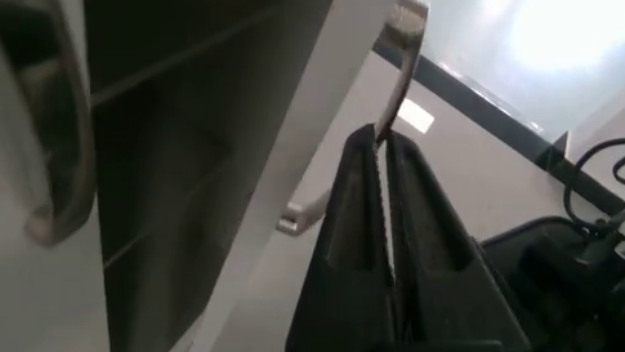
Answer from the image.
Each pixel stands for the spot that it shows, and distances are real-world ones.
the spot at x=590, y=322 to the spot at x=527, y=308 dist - 3.9 cm
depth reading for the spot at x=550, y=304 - 27.2 cm
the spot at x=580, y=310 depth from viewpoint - 26.7 cm
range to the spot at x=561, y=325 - 26.3 cm
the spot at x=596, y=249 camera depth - 27.4 cm
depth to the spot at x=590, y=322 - 26.2 cm
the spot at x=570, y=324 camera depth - 26.4 cm
